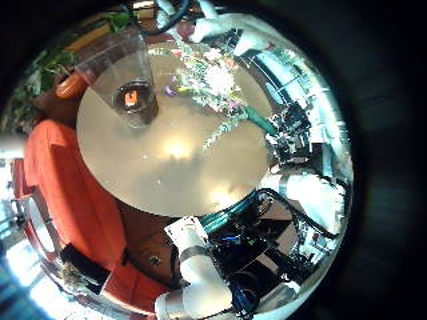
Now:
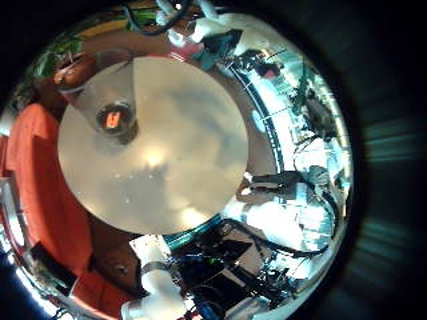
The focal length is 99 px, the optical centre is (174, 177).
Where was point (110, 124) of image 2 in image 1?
[129, 102]
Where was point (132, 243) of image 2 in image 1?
[168, 229]
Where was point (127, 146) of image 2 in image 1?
[150, 126]
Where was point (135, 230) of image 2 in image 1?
[170, 212]
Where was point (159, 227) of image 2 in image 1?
[195, 207]
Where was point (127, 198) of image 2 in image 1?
[158, 178]
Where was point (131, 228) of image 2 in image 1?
[165, 211]
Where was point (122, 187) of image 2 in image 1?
[151, 168]
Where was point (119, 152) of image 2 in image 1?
[143, 133]
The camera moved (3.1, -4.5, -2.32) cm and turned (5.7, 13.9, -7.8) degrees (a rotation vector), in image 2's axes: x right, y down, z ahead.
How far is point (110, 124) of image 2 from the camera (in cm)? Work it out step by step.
Match in image 1: (129, 102)
Lens distortion: too large to triangulate
Estimated depth: about 18.8 cm
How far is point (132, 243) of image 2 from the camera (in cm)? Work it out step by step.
Match in image 1: (168, 229)
Lens distortion: too large to triangulate
Estimated depth: about 34.7 cm
